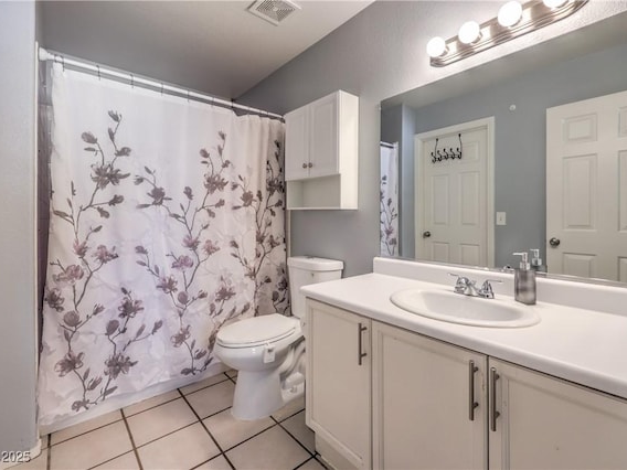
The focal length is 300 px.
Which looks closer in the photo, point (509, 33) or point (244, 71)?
point (509, 33)

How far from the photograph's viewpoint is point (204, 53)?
2240 millimetres

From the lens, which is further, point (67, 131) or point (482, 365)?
point (67, 131)

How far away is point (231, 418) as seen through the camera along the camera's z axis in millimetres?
1624

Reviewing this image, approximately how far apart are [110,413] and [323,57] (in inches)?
98.4

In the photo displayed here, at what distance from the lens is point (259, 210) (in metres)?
2.14

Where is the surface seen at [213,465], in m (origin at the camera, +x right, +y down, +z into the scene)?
(-0.43, 1.00, 1.32)

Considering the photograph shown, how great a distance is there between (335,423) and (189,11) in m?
2.31

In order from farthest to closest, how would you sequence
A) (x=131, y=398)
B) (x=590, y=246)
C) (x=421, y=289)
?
(x=131, y=398) → (x=421, y=289) → (x=590, y=246)

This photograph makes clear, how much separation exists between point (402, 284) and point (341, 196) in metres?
0.61

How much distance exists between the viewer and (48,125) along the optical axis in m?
1.56

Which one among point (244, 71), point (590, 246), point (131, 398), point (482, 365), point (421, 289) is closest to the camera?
point (482, 365)

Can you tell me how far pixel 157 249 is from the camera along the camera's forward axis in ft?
5.76

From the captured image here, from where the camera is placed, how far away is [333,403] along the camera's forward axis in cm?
122

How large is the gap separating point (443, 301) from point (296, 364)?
1.06m

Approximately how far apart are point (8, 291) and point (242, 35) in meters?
1.90

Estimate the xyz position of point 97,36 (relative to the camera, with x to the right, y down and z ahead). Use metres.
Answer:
(-1.44, -1.33, 2.06)

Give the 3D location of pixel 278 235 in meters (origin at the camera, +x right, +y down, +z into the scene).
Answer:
(-0.26, 0.00, 2.27)

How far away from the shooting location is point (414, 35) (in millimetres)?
1506

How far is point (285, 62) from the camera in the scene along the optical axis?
233 cm

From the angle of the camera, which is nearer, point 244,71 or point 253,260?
point 253,260

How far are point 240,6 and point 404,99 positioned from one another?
3.62ft

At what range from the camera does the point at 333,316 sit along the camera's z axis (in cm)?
120
